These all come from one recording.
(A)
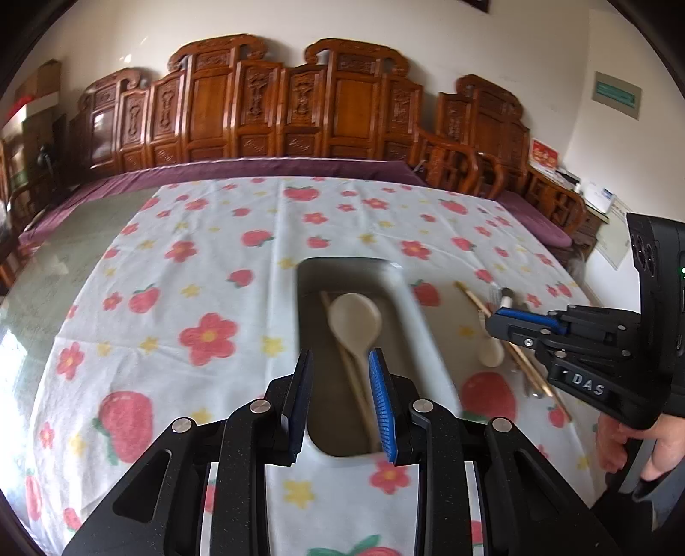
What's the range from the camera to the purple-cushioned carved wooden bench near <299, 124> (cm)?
104.7 centimetres.
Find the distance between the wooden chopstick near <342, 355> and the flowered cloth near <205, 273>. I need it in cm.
21.7 centimetres.
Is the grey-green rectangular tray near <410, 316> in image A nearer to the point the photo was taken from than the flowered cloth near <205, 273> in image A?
Yes.
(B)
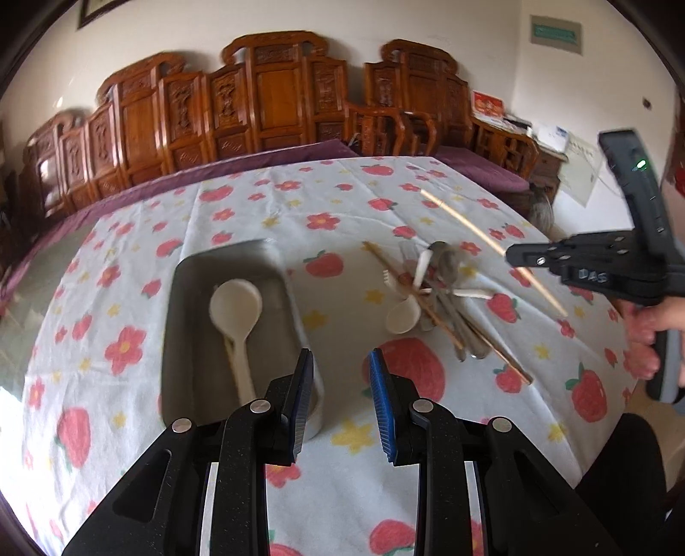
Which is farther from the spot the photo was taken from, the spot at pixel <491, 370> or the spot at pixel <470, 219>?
The spot at pixel <470, 219>.
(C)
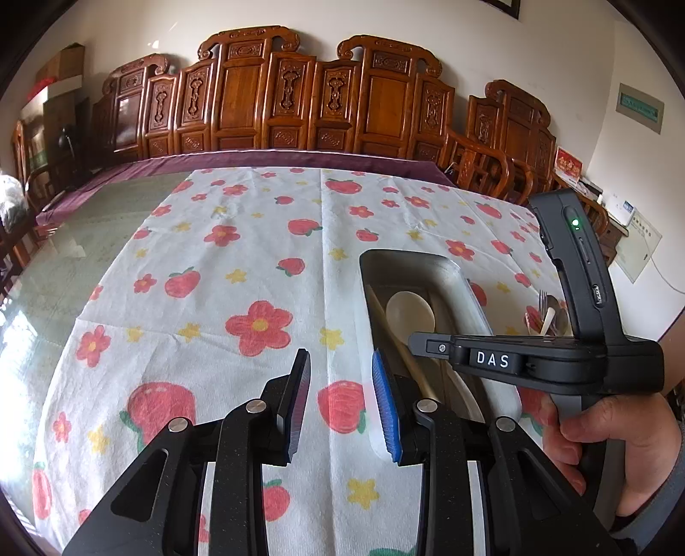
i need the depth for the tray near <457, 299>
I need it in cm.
28.4 centimetres.
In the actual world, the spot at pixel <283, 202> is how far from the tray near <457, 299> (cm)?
33.7 centimetres.
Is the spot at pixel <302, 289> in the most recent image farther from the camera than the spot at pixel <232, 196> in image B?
No.
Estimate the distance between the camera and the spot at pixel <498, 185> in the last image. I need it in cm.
74.2 centimetres.
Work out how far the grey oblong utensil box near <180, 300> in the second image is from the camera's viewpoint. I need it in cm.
23.9 centimetres.
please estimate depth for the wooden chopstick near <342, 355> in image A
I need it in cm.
26.6 centimetres.
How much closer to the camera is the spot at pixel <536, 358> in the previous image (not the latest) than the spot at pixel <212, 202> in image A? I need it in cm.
24.3 centimetres.
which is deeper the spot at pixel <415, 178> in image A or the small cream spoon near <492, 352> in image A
The spot at pixel <415, 178> in image A.
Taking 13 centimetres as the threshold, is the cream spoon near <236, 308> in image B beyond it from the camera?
Yes.
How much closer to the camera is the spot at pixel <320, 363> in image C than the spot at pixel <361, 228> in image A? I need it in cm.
21.9 centimetres.
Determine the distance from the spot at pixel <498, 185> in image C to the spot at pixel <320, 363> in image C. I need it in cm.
86.8 centimetres.
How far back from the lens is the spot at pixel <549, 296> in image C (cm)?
33.8 centimetres.
